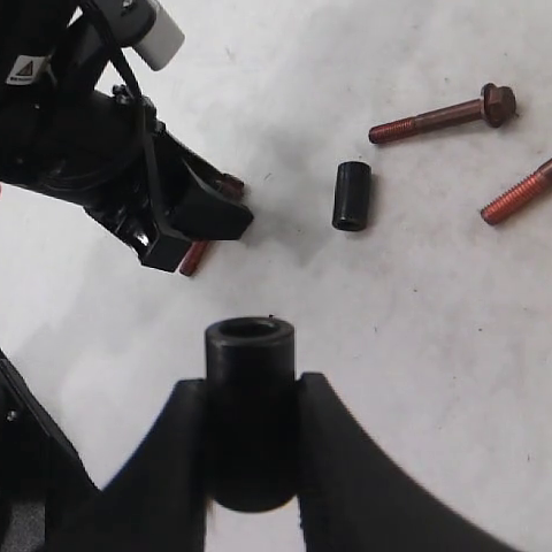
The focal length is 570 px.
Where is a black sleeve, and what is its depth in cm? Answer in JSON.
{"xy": [248, 428], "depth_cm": 10.5}
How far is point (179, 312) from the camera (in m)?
0.354
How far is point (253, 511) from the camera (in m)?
0.108
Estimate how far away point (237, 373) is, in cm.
10.4
